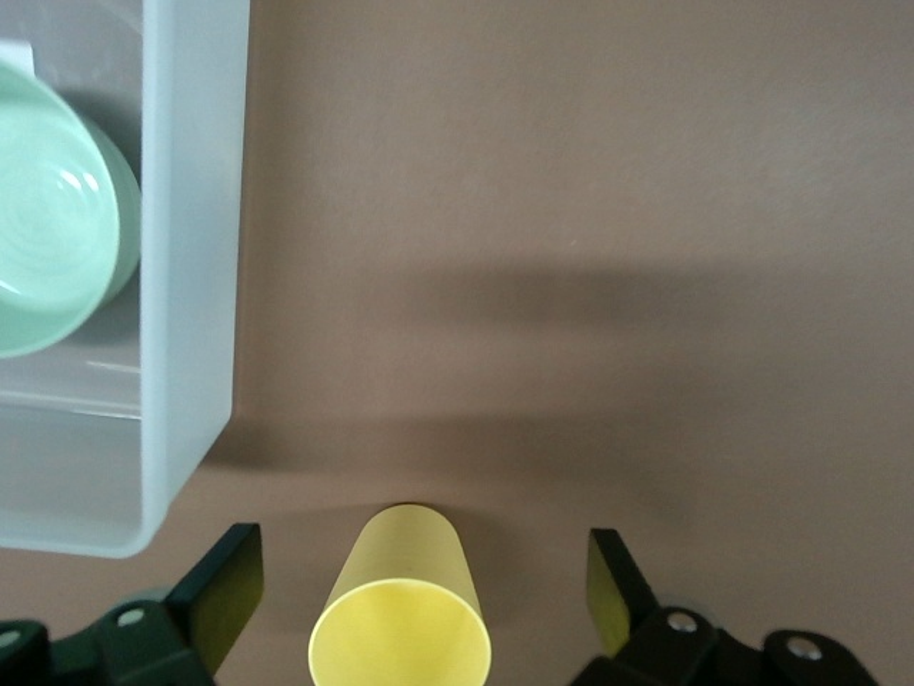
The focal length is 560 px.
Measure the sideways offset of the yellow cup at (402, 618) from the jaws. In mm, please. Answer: The lateral shift required before the jaws line up with the yellow cup at (402, 618) is 21 mm left.
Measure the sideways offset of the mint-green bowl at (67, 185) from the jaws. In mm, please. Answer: The lateral shift required before the jaws line up with the mint-green bowl at (67, 185) is 173 mm left.
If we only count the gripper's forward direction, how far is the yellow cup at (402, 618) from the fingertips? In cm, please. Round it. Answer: Moving straight along its axis, the tool tip reaches the level of the yellow cup at (402, 618) after 12 cm.
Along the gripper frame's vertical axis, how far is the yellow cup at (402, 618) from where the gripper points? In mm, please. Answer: For the arm to point straight at the yellow cup at (402, 618), its up/down shift in the gripper's own frame is 90 mm down.
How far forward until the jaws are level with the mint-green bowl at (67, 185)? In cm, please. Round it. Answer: The along-axis distance from the fingertips to the mint-green bowl at (67, 185) works out to 10 cm.
